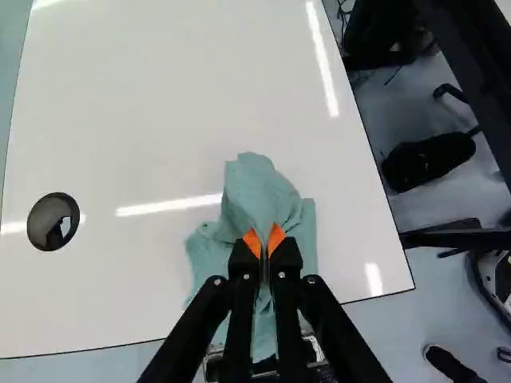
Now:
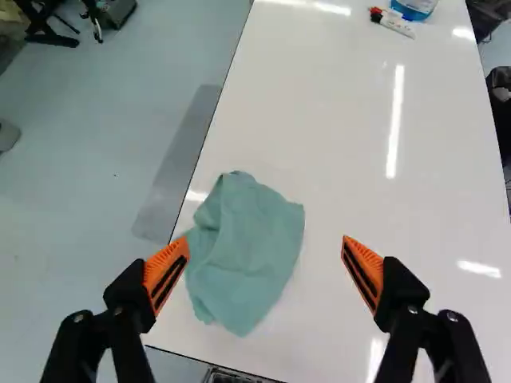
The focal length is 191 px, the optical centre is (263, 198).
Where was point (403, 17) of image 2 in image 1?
out of view
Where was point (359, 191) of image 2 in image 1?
[182, 119]
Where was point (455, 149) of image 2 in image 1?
[279, 38]
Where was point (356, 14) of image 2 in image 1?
out of view
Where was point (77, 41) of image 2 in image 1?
out of view
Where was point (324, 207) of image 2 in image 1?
[147, 150]
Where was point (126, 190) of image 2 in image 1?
hidden
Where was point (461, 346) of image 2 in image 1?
on the gripper
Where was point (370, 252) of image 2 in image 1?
moved
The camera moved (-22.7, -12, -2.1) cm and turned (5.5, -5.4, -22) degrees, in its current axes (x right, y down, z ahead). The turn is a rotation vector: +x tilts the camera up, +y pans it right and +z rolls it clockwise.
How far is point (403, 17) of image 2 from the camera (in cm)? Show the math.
Match in image 1: out of view, so can't triangulate
Estimated depth: about 48.7 cm
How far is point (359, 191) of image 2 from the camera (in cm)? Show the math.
Match in image 1: (182, 119)
Lens distortion: small
Without the rotation = (182, 119) rotated by (-5.5, 5.4, 22) degrees = (234, 122)
Shift in x = 234 - 359 = -125 px
Pixels from centre = 234 - 263 = -29 px
Depth = (focal length * move right - pixels from centre * move ahead) / shift = (191 * (-22.7) - (-29) * (-2.1)) / (-125) = (-4335.7 - 60.9) / (-125) = -4396.6 / (-125) = 35.2 cm
